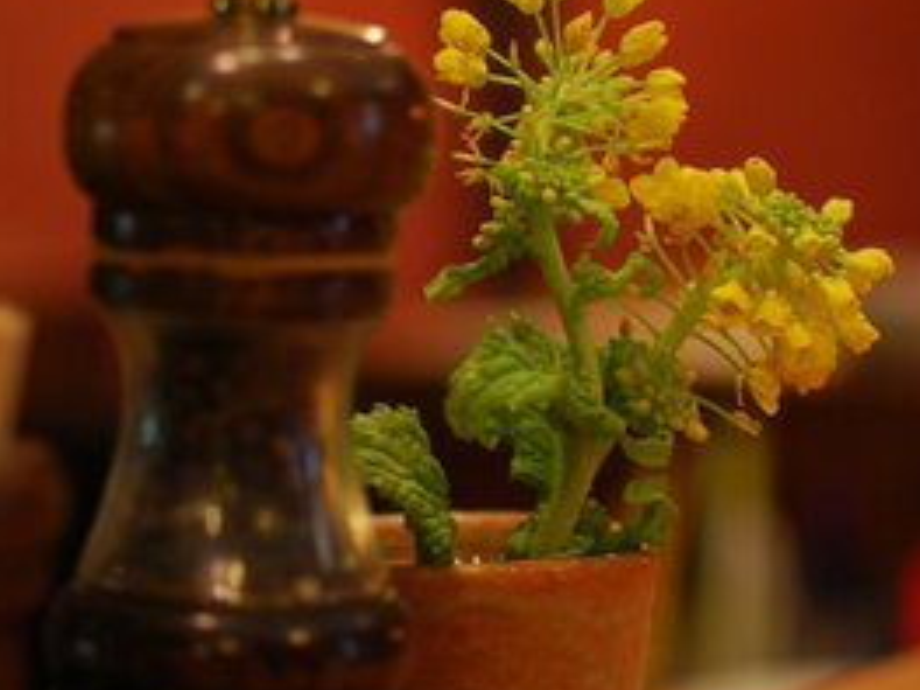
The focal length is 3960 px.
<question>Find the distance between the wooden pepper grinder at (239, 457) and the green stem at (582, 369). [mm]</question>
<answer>84 mm</answer>
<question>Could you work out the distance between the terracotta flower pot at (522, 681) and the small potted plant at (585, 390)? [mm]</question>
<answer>50 mm</answer>
